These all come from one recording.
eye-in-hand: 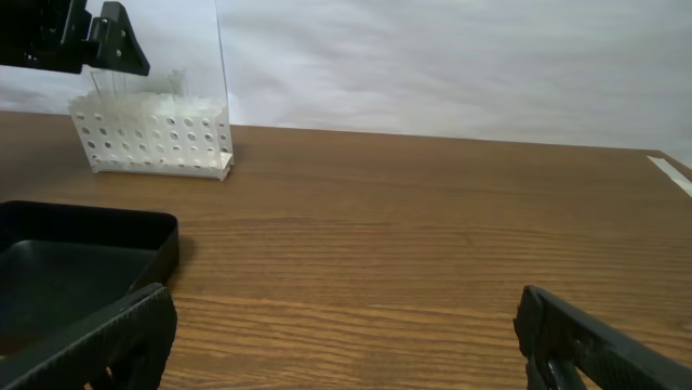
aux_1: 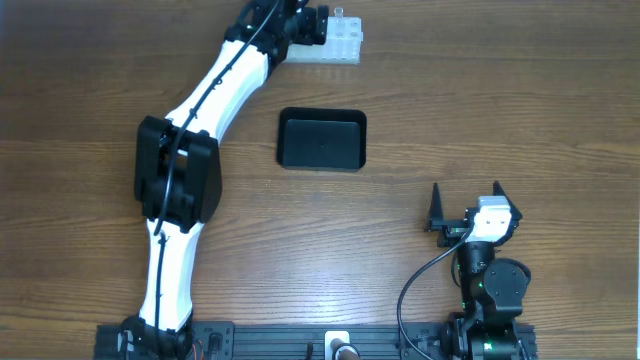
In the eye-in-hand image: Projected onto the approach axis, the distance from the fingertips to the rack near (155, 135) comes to 34.5 cm.
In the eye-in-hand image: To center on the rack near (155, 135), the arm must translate left.
